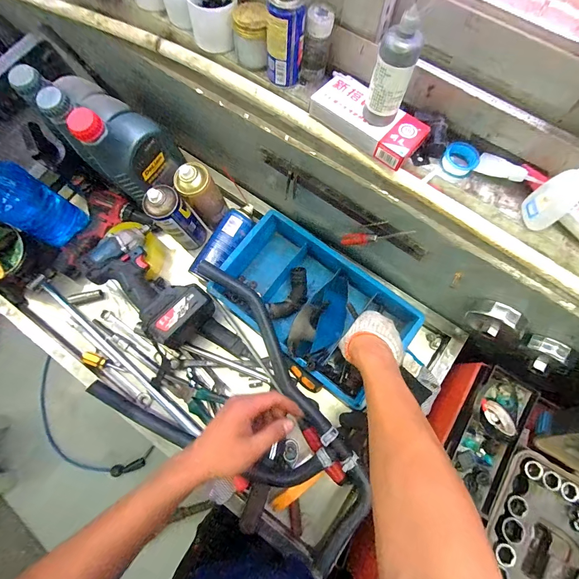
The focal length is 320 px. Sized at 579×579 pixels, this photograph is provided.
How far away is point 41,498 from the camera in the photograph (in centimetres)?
141.0

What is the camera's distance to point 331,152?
17.36 inches

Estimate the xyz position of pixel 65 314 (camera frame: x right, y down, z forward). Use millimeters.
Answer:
(-503, 57, 720)

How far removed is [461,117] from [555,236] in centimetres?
17.9

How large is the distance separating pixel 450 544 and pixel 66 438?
1741 mm

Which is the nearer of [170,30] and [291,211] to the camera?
[170,30]

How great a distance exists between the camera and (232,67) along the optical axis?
454 millimetres

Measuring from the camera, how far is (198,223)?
68.8 cm

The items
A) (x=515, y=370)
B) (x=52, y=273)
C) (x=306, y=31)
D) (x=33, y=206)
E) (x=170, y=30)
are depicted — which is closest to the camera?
(x=306, y=31)

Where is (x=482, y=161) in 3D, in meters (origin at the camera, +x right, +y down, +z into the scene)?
(0.236, -0.157, 0.392)

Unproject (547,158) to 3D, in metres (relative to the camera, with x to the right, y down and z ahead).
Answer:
(0.291, -0.147, 0.361)

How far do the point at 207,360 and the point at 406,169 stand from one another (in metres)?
0.481

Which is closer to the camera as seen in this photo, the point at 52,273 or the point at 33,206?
the point at 33,206

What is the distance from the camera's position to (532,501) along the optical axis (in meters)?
0.484

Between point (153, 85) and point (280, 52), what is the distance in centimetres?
36.2

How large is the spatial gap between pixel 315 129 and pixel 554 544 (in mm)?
697

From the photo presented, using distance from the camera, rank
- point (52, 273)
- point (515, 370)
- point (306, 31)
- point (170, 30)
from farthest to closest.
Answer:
1. point (52, 273)
2. point (515, 370)
3. point (170, 30)
4. point (306, 31)

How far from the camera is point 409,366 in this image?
59.5 centimetres

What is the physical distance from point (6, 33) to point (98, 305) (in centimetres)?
91.0

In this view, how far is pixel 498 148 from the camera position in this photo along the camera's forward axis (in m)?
0.387

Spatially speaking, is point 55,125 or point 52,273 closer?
point 55,125

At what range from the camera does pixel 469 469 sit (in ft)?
1.677

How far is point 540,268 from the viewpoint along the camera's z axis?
1.234 feet
